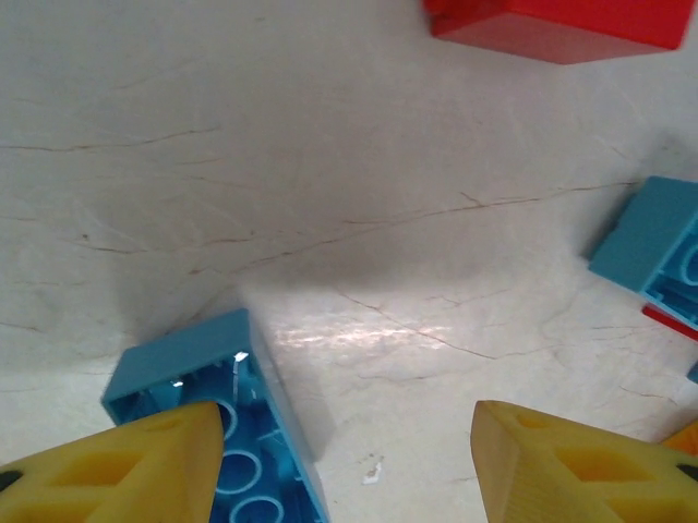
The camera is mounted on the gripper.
(1) Calling sorted(objects, key=lambda o: o.y) on pixel coordinates with y pointing down, which is first, the blue brick at pixel (648, 255) or the red lego at pixel (561, 32)?
Solution: The red lego.
(2) Would the blue brick at pixel (648, 255) be in the half of this photo touching the neighbouring image if the neighbour went on the right?
Solution: Yes.
